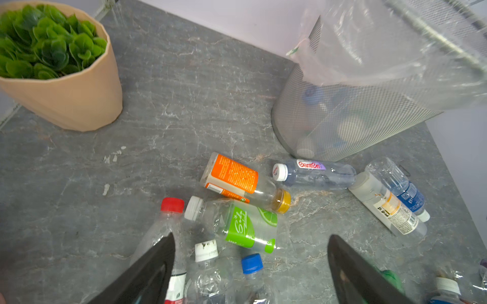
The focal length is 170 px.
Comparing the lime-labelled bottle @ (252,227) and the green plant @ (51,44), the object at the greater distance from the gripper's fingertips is the green plant.
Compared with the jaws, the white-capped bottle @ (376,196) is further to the right in the image.
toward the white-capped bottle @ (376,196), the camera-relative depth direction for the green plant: farther
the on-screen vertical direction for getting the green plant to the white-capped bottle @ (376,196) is down
